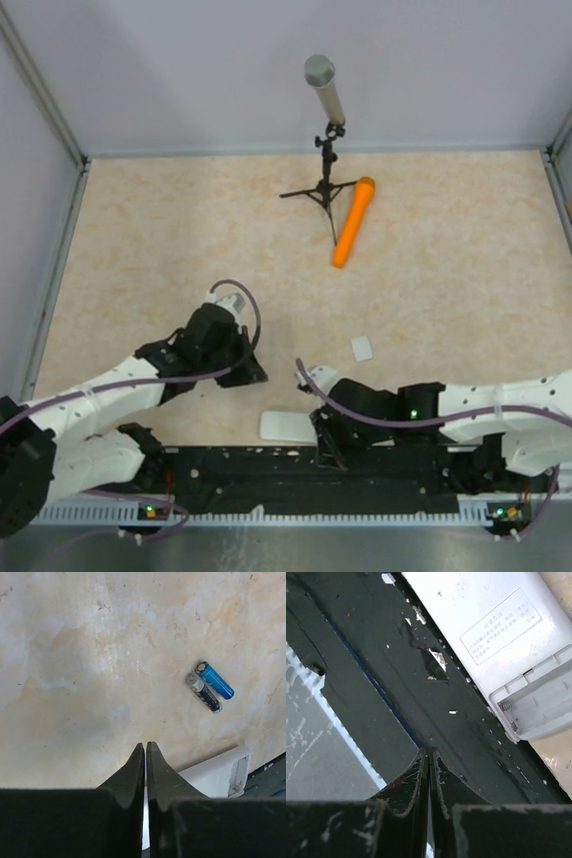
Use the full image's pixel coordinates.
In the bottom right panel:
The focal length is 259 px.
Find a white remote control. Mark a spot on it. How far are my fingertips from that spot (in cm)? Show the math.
Where the fingertips would meet: pixel (429, 752), depth ≈ 14.9 cm
White remote control: pixel (517, 643), depth ≈ 12.5 cm
Forward = object depth - fingertip depth = 12.5 - 14.9 = -2.4 cm
Right of the fingertips ≈ 4.3 cm
Down from the fingertips ≈ -5.6 cm
Distance = √(forward² + right² + down²) = √((-2.4)² + 4.3² + (-5.6)²) = 7.5 cm
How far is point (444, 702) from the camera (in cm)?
17.2
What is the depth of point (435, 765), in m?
0.111
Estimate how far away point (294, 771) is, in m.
0.280
